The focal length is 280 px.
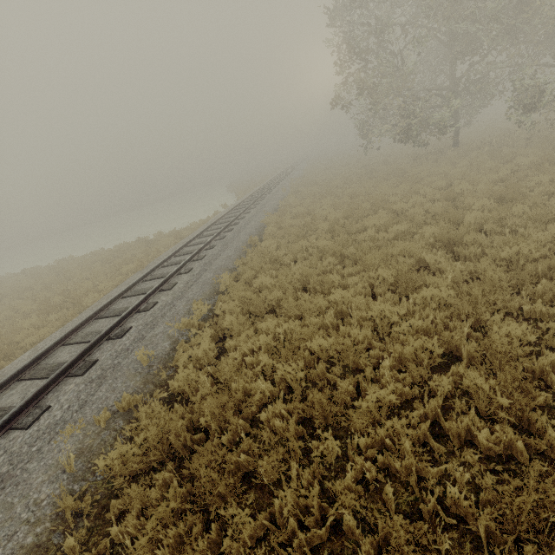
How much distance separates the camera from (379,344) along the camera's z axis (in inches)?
197

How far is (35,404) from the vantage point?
5.36 m

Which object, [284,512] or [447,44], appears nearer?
[284,512]

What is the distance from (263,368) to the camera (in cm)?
525

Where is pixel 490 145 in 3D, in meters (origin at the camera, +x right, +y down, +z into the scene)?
(12.96, -8.05, 16.89)

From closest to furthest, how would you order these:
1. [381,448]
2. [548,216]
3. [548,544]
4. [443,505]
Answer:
[548,544] → [443,505] → [381,448] → [548,216]

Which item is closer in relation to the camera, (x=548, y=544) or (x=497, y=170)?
(x=548, y=544)

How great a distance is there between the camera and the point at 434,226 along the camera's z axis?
8.02 meters

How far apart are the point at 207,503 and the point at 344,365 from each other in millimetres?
2933

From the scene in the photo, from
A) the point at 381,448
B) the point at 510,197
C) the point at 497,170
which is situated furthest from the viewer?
the point at 497,170

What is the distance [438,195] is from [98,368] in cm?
1265

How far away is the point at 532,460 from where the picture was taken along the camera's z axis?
3111mm

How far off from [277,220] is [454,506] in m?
13.0

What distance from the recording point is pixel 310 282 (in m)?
8.02

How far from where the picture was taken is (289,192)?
22.5m

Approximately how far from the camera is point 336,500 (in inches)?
125

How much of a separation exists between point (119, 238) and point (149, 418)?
34343 millimetres

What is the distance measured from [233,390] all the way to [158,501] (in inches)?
69.4

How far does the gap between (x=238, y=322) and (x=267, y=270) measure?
283cm

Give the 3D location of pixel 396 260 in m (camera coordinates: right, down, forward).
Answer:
(3.08, -0.44, 7.17)

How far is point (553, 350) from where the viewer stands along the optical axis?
4227 mm

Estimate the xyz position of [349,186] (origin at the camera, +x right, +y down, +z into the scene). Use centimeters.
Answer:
(485, -620, 1881)

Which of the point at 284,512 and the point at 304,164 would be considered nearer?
the point at 284,512
